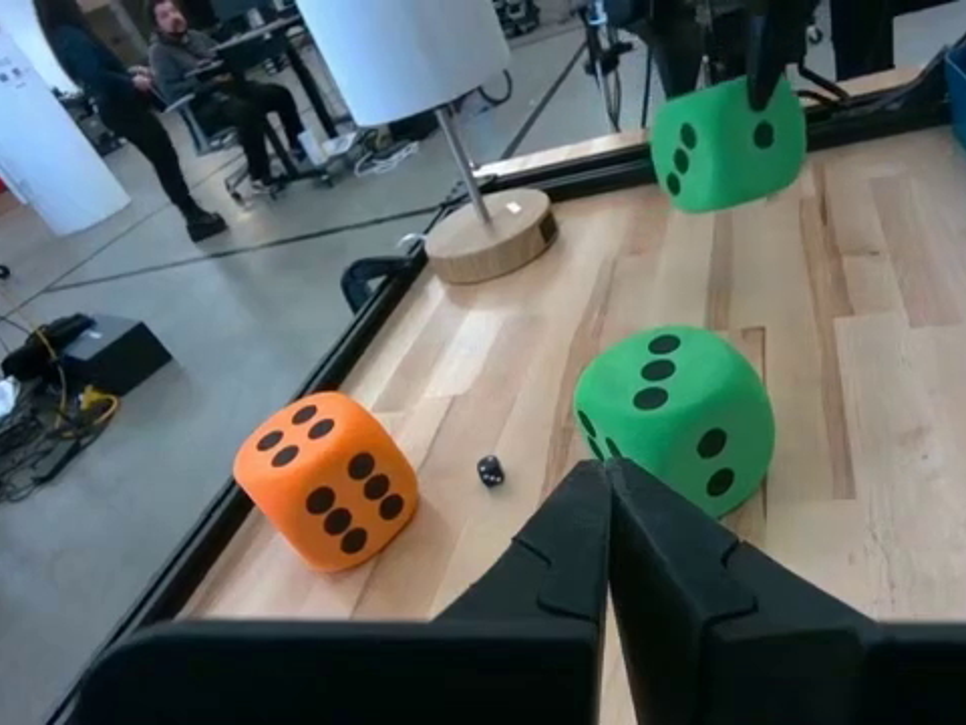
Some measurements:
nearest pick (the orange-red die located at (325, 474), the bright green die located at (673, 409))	bright green die
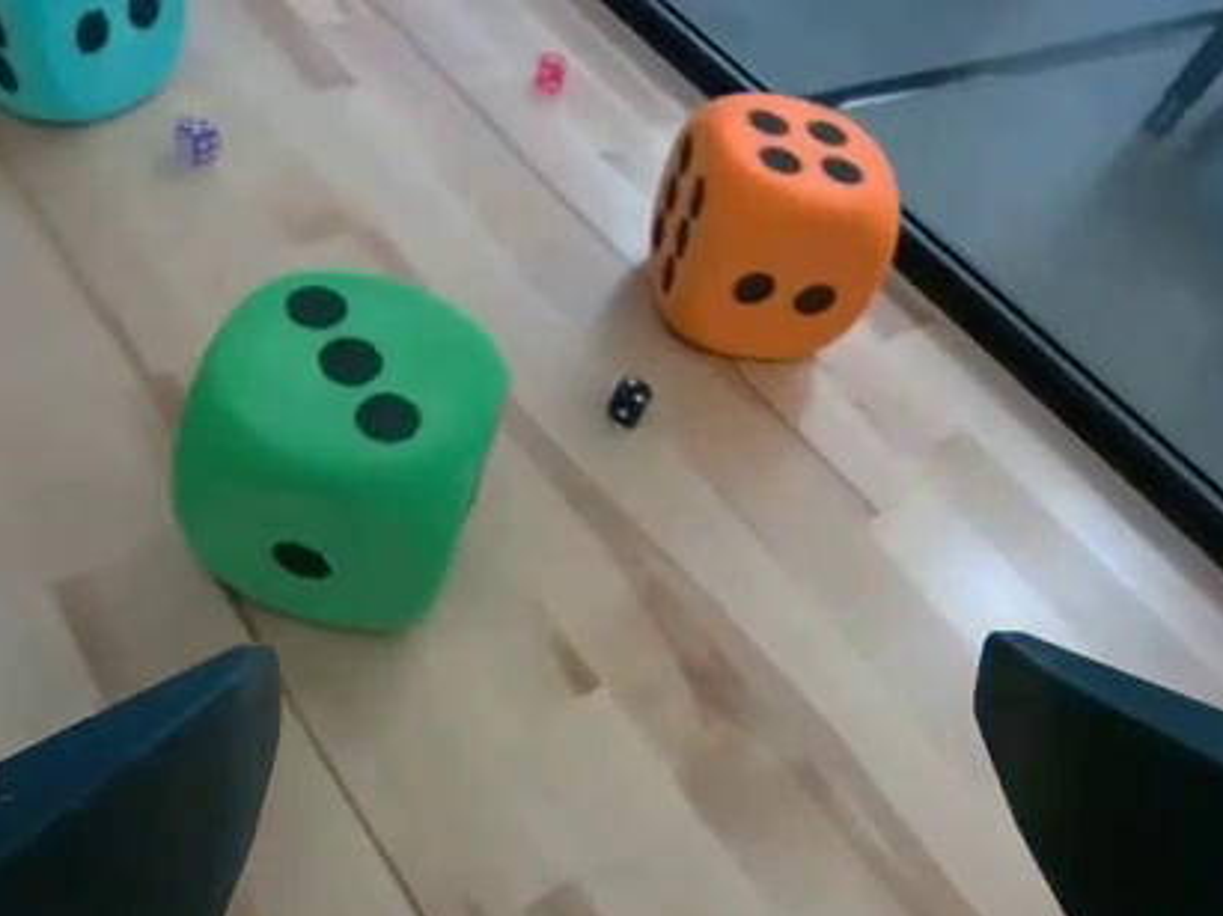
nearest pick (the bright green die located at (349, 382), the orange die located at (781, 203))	bright green die
